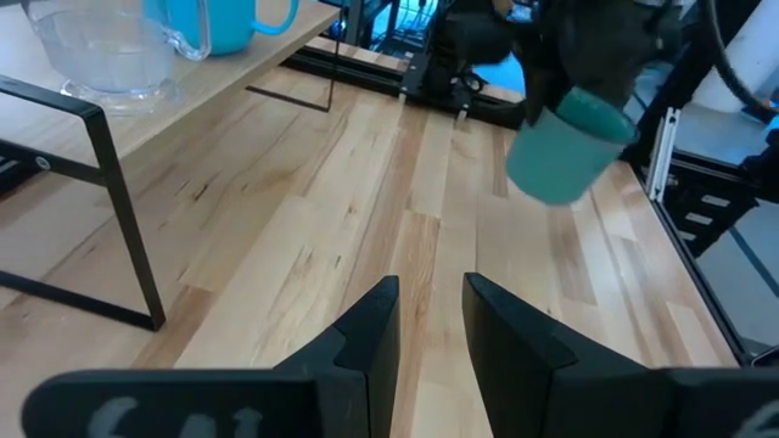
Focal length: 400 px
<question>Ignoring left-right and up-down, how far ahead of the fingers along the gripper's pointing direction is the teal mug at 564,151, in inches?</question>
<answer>The along-axis distance from the fingertips to the teal mug at 564,151 works out to 11.7 inches.</answer>
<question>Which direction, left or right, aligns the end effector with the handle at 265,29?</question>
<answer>In this image, the handle at 265,29 sits on the gripper's left.</answer>
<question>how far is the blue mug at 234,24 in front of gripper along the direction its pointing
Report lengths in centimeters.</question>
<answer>Ignoring sideways offset, the blue mug at 234,24 is ahead of the fingertips along the approach axis by 24.5 centimeters.</answer>
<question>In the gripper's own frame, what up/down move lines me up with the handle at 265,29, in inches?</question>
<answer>For the arm to point straight at the handle at 265,29, its up/down shift in the gripper frame is 3.8 inches up.</answer>
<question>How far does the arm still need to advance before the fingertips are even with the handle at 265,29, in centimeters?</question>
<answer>Projected onto the approach axis, the distance from the fingertips to the handle at 265,29 comes to 26.4 centimeters.</answer>
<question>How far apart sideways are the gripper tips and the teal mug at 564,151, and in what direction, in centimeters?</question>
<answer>Lining my fingers up with the teal mug at 564,151 takes a sideways move of 15.9 centimeters to the right.</answer>
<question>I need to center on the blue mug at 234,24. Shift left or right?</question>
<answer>Relative to my fingers, the blue mug at 234,24 is on my left.</answer>
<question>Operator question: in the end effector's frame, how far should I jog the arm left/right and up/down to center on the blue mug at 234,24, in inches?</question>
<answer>The in-plane displacement from the gripper axis to the blue mug at 234,24 amounts to 5.4 inches to the left and 3.8 inches up.</answer>
